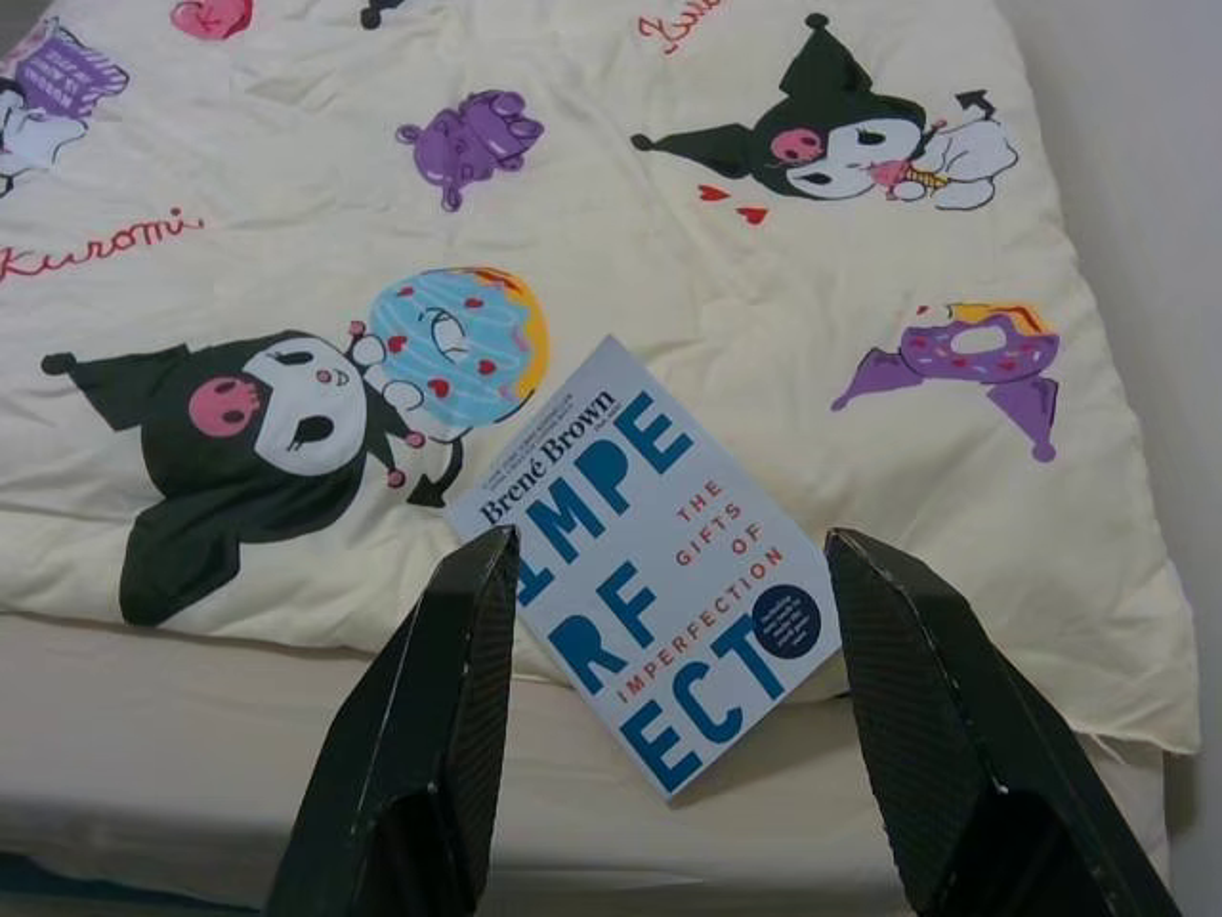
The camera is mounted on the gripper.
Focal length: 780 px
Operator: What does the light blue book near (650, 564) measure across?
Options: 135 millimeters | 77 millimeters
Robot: 135 millimeters
